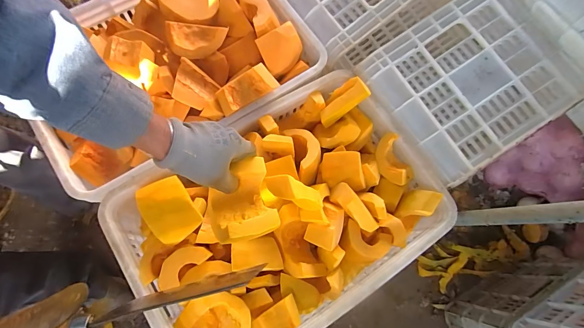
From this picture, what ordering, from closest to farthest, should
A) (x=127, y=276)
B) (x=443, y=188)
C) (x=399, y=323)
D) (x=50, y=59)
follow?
1. (x=50, y=59)
2. (x=127, y=276)
3. (x=443, y=188)
4. (x=399, y=323)

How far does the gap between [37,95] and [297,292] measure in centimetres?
43.0

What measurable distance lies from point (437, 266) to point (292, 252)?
0.649 meters

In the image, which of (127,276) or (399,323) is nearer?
(127,276)

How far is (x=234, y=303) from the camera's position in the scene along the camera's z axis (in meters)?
0.505

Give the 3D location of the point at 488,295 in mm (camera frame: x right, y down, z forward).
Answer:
(561, 377, 916)

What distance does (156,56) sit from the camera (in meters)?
0.612

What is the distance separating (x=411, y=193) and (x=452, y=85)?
8.55 inches

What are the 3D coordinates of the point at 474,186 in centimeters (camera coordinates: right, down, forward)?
(62.1, 7.6, 108.9)

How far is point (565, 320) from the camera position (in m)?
0.640

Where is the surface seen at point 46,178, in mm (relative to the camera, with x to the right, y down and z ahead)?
(-528, 31, 687)

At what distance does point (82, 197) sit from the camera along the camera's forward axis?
20.44 inches

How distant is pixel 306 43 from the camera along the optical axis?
0.650 m

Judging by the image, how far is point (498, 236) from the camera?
1051 millimetres

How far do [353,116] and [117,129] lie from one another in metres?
0.439

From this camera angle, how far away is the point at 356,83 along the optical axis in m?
0.587

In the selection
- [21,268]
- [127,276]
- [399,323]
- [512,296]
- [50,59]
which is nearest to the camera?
[50,59]

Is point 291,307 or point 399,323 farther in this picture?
point 399,323

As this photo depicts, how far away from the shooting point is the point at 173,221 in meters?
0.497

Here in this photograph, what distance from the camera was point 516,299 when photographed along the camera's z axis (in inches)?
31.82

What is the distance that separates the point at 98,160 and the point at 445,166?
0.627 metres

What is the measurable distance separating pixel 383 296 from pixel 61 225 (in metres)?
0.998

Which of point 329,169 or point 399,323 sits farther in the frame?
point 399,323
